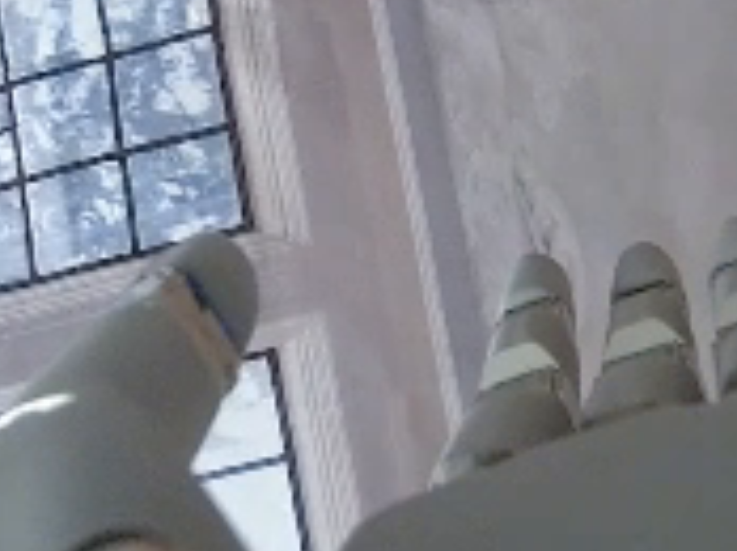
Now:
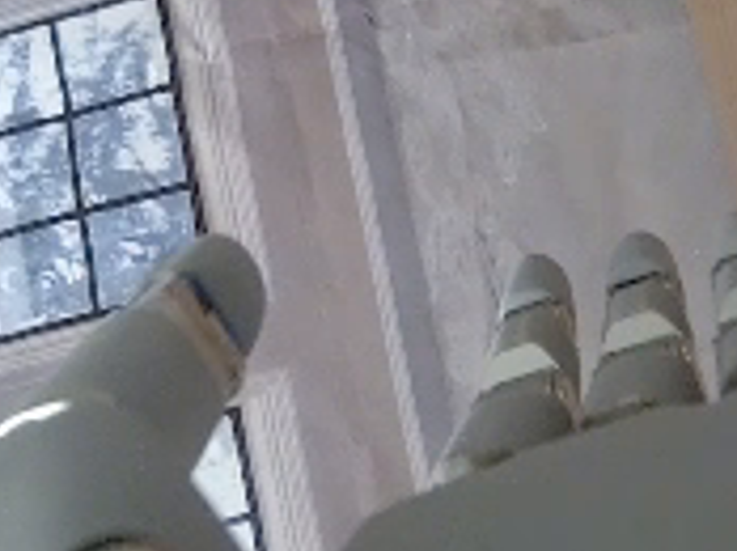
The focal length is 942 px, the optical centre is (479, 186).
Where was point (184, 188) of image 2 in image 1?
[223, 130]
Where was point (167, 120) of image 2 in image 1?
[207, 62]
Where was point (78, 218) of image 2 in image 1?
[119, 159]
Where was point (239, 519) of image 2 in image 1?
[275, 463]
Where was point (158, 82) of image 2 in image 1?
[199, 24]
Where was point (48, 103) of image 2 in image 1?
[89, 45]
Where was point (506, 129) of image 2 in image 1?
[546, 73]
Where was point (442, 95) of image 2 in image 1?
[481, 38]
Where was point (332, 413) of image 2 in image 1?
[366, 357]
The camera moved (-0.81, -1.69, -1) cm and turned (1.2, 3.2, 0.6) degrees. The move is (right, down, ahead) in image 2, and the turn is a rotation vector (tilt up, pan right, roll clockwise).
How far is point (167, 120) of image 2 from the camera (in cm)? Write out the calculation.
Same point in image 1: (207, 62)
Lens distortion: small, but non-square pixels can throw off triangulation
Depth ≈ 52.8 cm
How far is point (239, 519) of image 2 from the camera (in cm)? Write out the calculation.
Same point in image 1: (275, 463)
Lens distortion: small, but non-square pixels can throw off triangulation
Depth ≈ 50.0 cm
